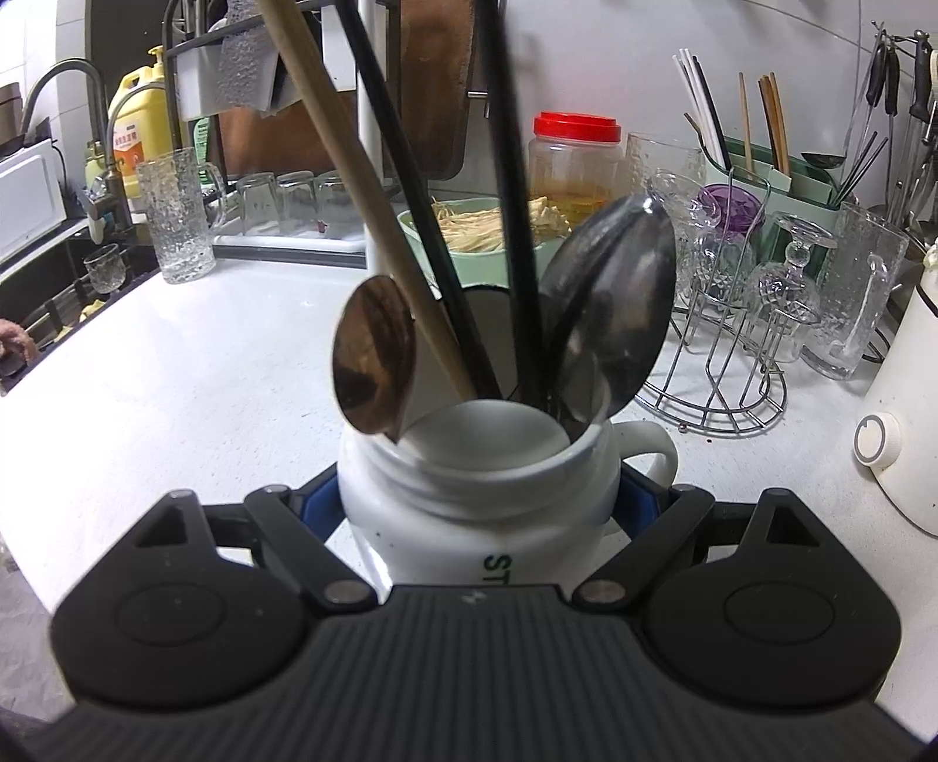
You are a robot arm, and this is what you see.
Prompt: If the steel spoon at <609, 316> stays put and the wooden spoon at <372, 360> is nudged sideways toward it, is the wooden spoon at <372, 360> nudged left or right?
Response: Right

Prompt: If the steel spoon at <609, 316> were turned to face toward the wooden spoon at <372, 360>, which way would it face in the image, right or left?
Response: Left

